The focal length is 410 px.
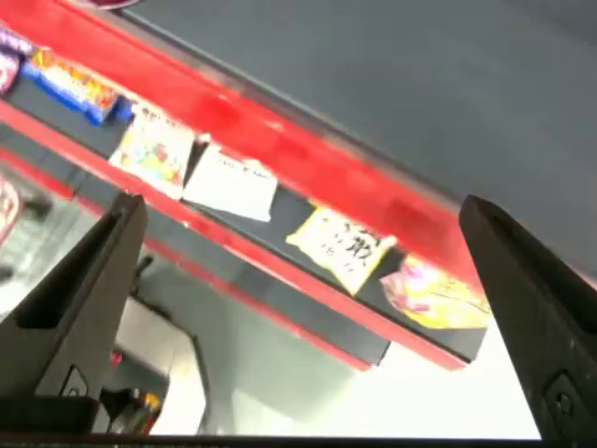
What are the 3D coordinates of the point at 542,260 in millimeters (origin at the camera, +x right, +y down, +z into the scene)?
(57, 9, 101)

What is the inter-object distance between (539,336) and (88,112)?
2.241 ft

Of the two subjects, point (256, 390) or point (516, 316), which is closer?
point (516, 316)

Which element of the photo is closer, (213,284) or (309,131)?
(309,131)

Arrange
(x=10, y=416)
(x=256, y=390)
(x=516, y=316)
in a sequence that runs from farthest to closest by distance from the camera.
(x=256, y=390) → (x=516, y=316) → (x=10, y=416)

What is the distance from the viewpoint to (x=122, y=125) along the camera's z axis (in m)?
0.641

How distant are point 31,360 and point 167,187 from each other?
58.8 centimetres

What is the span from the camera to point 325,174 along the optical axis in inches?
9.34

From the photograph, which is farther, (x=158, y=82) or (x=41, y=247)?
(x=41, y=247)

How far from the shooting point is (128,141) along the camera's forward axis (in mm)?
622

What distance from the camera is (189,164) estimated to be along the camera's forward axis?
2.088 ft

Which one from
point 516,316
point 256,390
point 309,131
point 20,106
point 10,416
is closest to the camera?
point 10,416

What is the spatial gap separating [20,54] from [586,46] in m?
0.754

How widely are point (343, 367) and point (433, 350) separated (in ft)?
1.251

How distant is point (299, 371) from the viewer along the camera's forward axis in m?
0.981

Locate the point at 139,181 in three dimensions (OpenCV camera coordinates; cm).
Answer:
(-25.2, -6.8, 63.0)

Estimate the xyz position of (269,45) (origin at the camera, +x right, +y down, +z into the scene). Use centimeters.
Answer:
(-1.7, -10.3, 23.4)

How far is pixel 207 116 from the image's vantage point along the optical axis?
0.239m

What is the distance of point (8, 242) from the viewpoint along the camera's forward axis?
96.4cm

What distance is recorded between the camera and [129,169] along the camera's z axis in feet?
2.041

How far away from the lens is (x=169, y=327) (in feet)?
2.830

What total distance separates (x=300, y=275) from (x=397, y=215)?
41.4cm

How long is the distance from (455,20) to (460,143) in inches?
3.36
